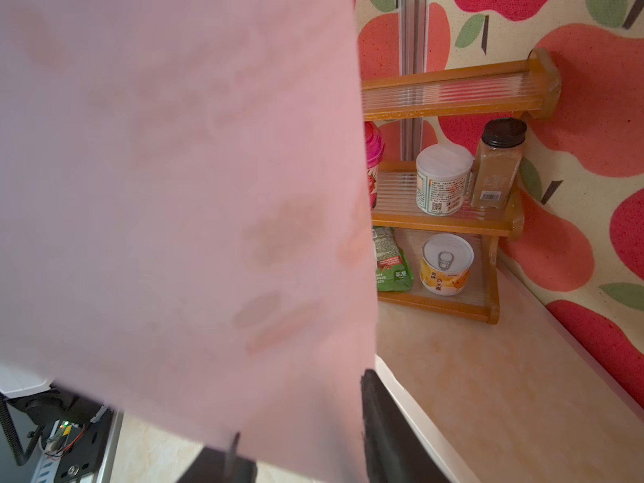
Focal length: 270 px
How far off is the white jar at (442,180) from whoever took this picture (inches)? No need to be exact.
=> 14 inches from the camera.
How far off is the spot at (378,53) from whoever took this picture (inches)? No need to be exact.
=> 21 inches from the camera.
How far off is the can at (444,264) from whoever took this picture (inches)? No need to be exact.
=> 17 inches from the camera.
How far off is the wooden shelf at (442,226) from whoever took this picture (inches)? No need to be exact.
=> 15 inches from the camera.
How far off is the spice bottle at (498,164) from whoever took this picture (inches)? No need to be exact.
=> 13 inches from the camera.
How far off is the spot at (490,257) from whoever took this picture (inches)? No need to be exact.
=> 18 inches from the camera.
